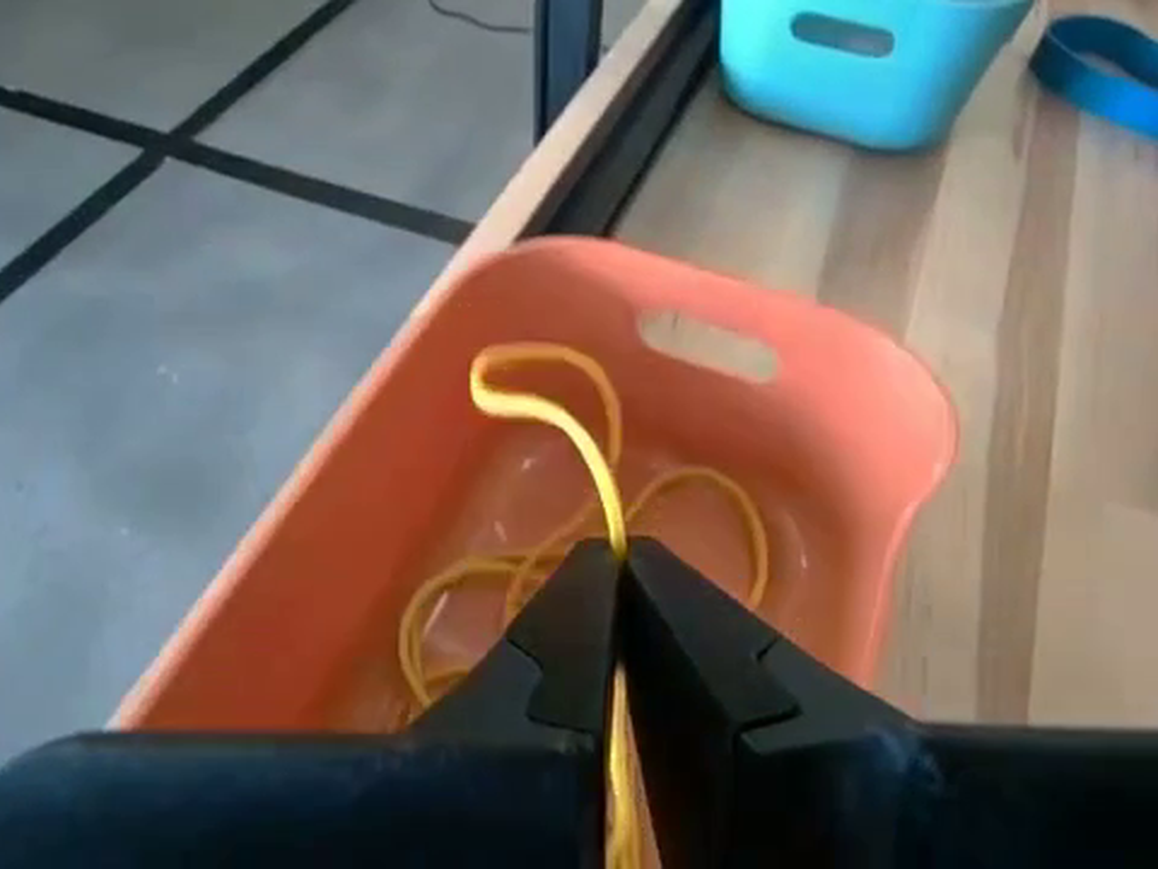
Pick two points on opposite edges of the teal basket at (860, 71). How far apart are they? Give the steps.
Real span ~ 8.6 cm
Edge pixels: (722, 74), (983, 74)
Apparent span = 983 - 722 = 261 px
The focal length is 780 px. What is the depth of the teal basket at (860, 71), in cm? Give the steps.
Distance = focal length * real span / apparent span = 780 * 8.6 / 261 = 25.7 cm
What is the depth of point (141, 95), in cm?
184.8
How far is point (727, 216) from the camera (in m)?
0.267
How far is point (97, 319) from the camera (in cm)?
142.1
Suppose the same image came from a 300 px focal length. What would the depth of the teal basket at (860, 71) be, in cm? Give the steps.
Distance = focal length * real span / apparent span = 300 * 8.6 / 261 = 9.9 cm
